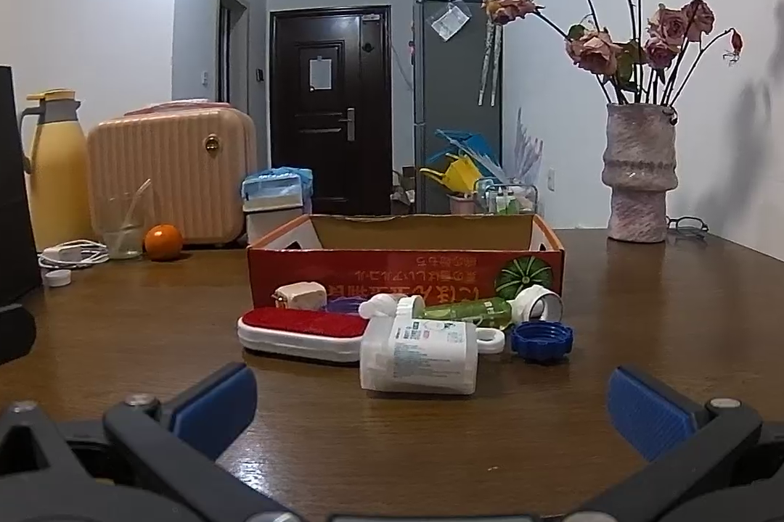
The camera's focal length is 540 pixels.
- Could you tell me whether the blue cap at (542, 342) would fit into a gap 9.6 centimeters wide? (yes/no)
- Yes
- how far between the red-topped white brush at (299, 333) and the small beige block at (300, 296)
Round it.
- 7 centimeters
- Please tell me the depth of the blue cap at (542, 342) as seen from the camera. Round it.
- 43 centimeters
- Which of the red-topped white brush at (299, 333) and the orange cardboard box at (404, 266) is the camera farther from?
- The orange cardboard box
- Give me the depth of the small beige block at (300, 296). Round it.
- 50 centimeters
